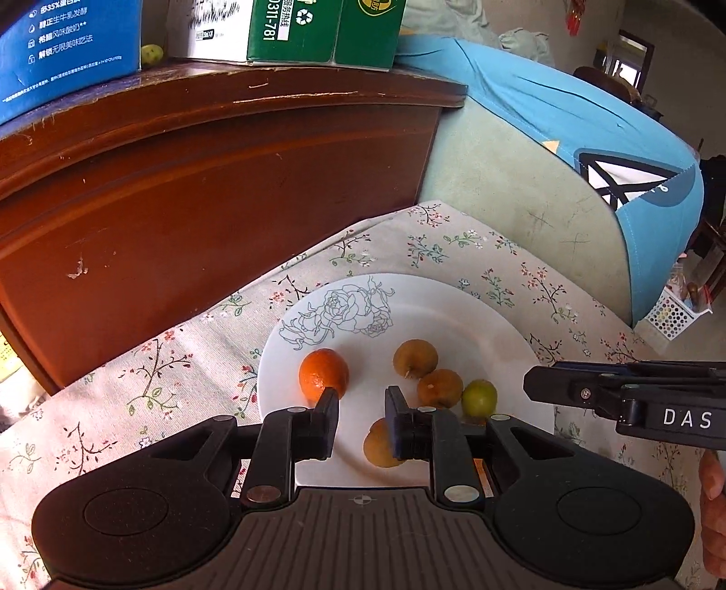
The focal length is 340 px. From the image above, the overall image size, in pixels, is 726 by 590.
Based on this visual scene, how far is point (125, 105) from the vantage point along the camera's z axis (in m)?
0.109

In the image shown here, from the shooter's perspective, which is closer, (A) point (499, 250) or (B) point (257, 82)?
(B) point (257, 82)

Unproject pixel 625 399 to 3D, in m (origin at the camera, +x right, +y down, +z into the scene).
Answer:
(0.098, 0.032, 0.096)

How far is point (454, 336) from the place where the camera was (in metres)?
0.259

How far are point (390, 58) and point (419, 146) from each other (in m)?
0.151

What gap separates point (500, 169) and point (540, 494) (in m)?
0.370

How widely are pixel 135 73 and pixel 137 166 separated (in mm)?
109

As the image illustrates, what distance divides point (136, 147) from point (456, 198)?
35.9 centimetres

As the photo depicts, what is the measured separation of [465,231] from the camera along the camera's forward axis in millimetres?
366

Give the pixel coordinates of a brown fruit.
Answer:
(381, 443)

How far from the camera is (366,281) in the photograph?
0.275 meters

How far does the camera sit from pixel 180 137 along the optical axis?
15.5 cm

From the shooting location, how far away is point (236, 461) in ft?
0.283

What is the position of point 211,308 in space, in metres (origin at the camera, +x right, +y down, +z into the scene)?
(-0.119, -0.004, 0.245)

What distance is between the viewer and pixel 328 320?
0.245 m

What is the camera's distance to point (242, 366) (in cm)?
21.4

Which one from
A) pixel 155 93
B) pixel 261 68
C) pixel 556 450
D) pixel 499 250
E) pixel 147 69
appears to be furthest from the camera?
pixel 499 250

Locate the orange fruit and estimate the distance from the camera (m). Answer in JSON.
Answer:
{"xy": [323, 376], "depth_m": 0.188}

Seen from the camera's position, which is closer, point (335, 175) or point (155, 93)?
point (155, 93)

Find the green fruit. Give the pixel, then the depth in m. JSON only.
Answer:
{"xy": [479, 397], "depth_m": 0.191}
